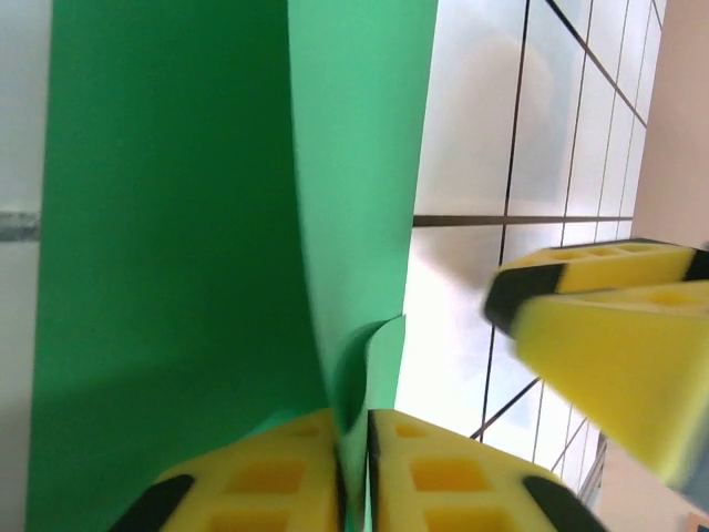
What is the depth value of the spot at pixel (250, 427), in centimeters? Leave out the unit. 10
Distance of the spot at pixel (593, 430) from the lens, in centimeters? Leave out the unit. 50
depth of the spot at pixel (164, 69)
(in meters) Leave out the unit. 0.07
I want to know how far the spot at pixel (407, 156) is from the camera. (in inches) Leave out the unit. 5
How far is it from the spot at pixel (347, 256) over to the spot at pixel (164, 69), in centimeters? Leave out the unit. 6
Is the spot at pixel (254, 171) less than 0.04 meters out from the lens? nope
